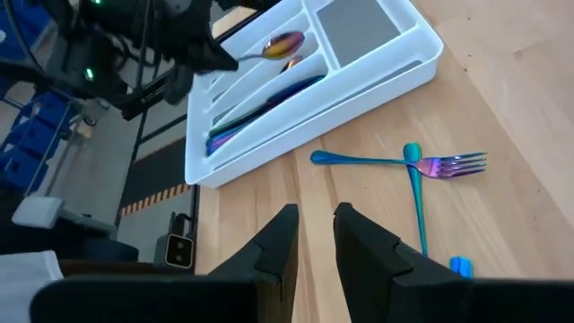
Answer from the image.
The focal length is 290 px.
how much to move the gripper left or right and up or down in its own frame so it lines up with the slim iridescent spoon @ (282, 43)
Aligning the claw with the slim iridescent spoon @ (282, 43) in the gripper's own frame takes 2.0 cm to the left and 7.2 cm up.
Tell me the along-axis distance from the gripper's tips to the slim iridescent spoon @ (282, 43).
The slim iridescent spoon @ (282, 43): 41.6 cm.
